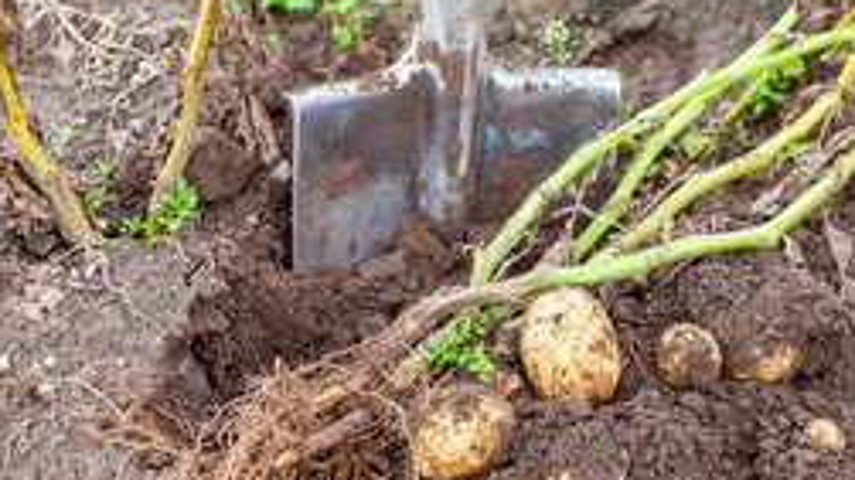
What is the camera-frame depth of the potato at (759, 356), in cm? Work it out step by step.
Edge pixels: (728, 357), (802, 357)
Physical size across the view ≈ 12.9 cm
Apparent size = 802 - 728 = 74 px
Focal length ≈ 1280 px
Distance from the camera = focal length × physical size / apparent size = 1280 × 12.9 / 74 = 223.1 cm
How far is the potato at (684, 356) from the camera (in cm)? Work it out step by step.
Edge pixels: (654, 356), (722, 356)
Physical size across the view ≈ 11.8 cm
Apparent size = 722 - 654 = 68 px
Distance from the camera = focal length × physical size / apparent size = 1280 × 11.8 / 68 = 222.1 cm
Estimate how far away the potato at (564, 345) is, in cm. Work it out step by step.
Edge pixels: (570, 287), (570, 399)
Physical size across the view ≈ 18.8 cm
Apparent size = 399 - 287 = 112 px
Distance from the camera = focal length × physical size / apparent size = 1280 × 18.8 / 112 = 214.9 cm
